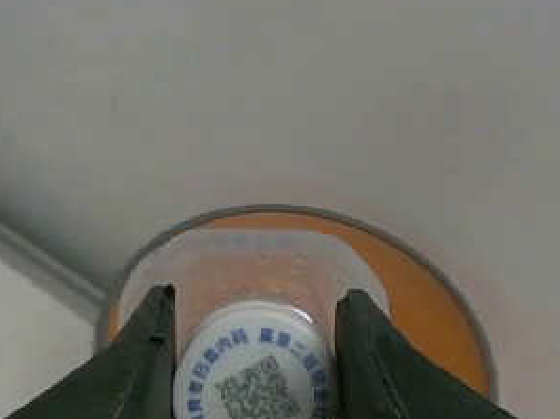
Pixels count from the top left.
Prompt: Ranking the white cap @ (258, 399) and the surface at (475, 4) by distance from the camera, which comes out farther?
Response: The surface at (475, 4)

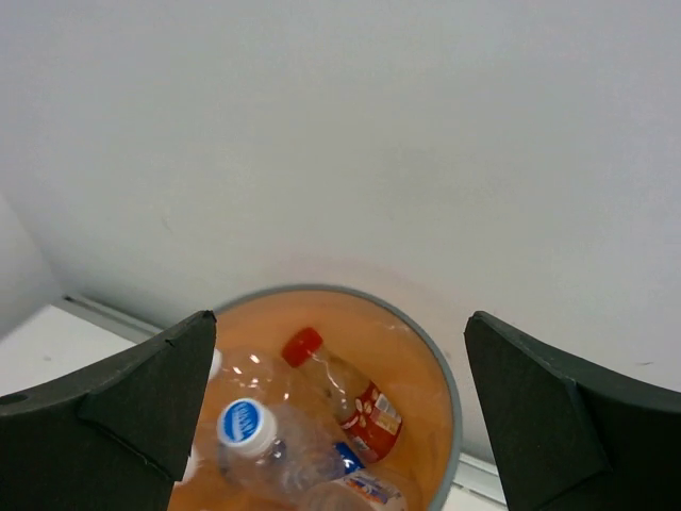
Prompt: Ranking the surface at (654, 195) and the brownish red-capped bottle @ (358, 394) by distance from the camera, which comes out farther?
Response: The brownish red-capped bottle @ (358, 394)

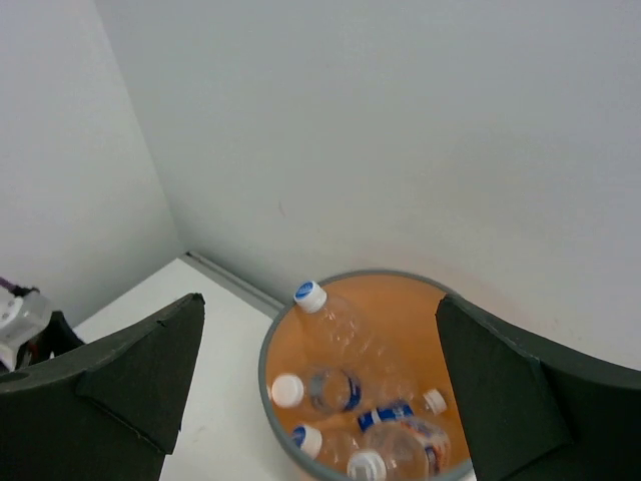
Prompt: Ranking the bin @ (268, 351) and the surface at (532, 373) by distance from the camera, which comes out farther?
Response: The bin @ (268, 351)

